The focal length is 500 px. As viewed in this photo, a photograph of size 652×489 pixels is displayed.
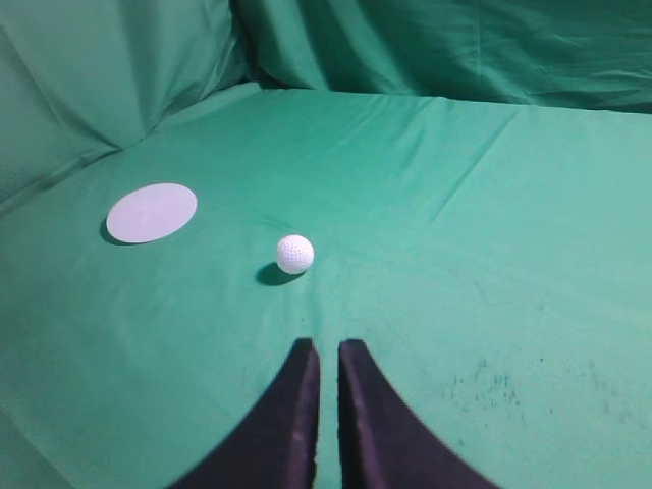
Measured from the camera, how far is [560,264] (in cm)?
45.9

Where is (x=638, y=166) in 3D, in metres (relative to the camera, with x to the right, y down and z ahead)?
(0.337, -0.065, 0.548)

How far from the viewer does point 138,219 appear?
26.55 inches

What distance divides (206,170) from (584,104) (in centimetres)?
55.4

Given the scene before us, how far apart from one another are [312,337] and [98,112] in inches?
23.30

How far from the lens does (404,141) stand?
703 millimetres

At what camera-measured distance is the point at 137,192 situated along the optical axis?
725 millimetres

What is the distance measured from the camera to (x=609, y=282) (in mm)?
432

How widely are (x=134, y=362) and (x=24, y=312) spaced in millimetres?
187

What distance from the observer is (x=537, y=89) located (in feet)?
2.407

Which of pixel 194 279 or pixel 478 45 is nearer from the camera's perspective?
pixel 194 279

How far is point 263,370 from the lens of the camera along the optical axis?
0.432m

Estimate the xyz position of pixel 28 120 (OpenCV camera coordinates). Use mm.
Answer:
(-445, -157, 747)

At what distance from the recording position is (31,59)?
2.364 feet

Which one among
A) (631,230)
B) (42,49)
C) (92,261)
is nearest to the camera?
(631,230)

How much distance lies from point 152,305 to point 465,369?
1.075 feet

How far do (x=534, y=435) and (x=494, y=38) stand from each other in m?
0.575

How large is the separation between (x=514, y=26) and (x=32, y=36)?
67.6cm

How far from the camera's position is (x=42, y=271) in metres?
0.625

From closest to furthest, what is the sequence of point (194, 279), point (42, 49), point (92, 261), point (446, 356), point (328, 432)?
point (328, 432)
point (446, 356)
point (194, 279)
point (92, 261)
point (42, 49)

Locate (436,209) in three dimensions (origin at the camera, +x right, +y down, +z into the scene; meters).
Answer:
(0.122, -0.019, 0.562)

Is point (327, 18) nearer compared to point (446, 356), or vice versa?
point (446, 356)

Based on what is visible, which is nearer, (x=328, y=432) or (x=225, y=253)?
(x=328, y=432)
